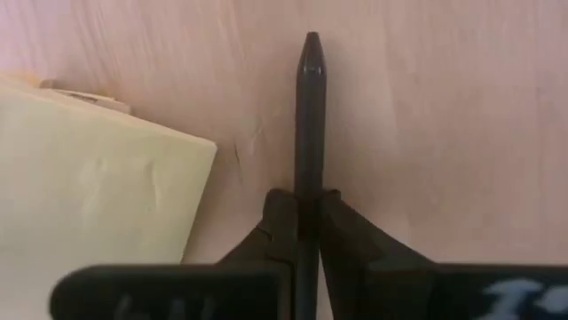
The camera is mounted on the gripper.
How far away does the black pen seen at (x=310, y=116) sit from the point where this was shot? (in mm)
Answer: The depth is 84 millimeters.
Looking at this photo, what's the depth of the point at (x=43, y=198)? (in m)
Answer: Estimated at 0.076 meters.
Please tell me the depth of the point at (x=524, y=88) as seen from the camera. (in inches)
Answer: Estimated at 3.3 inches.
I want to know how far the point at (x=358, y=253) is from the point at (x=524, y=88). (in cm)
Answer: My estimate is 6.9 centimeters.
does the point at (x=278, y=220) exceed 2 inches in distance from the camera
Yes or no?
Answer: yes
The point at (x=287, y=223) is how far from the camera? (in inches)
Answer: It's about 3.0 inches away.
